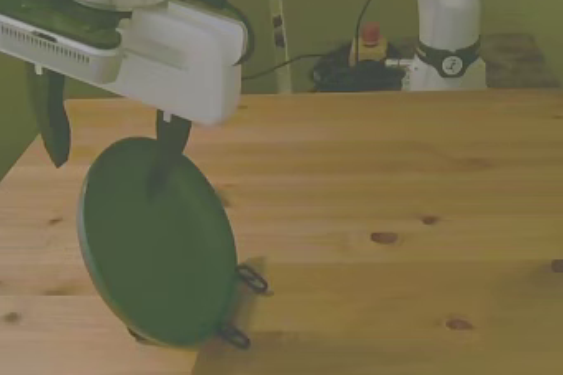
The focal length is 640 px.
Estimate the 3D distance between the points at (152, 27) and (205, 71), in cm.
4.5
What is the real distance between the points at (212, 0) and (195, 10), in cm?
1.6
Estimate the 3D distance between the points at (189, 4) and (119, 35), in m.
0.057
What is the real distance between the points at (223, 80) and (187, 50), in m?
0.031
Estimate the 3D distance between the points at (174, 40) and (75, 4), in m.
0.068
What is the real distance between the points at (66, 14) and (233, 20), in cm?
12.3
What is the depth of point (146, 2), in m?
0.422
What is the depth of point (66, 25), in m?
0.451
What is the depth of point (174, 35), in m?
0.430
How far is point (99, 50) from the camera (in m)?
0.453
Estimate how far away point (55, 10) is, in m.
0.450
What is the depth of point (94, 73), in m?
0.464
